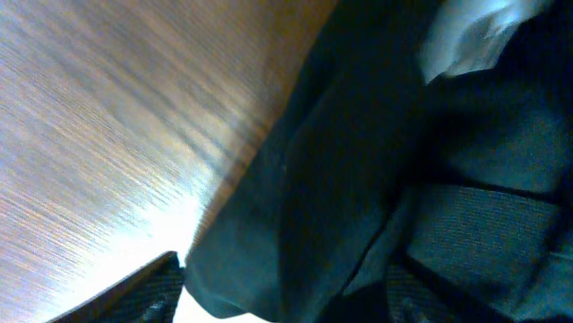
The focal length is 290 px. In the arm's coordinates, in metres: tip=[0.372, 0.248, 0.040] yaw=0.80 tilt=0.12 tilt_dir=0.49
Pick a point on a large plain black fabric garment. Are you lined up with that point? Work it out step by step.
Large plain black fabric garment: at (392, 221)
Spot straight below the gripper: (276, 220)
Offset right in the picture ≈ 0.040 m
Offset up in the picture ≈ 0.007 m
Picture right, in the arm's axes = (cos(yaw), sin(yaw)) = (cos(0.80), sin(0.80)) = (0.697, 0.717)
Picture up, in the arm's axes = (-sin(yaw), cos(yaw)) = (-0.717, 0.697)
Move = offset right * picture right + offset up * picture up = 0.040 * (0.697, 0.717) + 0.007 * (-0.717, 0.697) = (0.023, 0.034) m
Goal = tip + move = (0.372, 0.248) + (0.023, 0.034) = (0.395, 0.282) m
Length of the move = sqrt(0.023^2 + 0.034^2) = 0.041 m
Lined up (within 0.02 m)? 0.041 >= 0.02, so no
